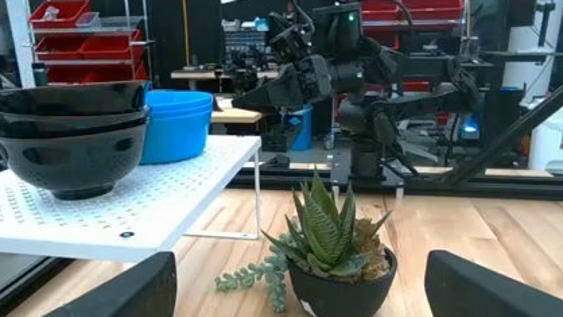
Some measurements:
How much space is there between your fingertips and the bowl at pixel (72, 166)?

approx. 24.8 cm

How much space is there between your fingertips and the small potted green plant?

approx. 27.1 cm

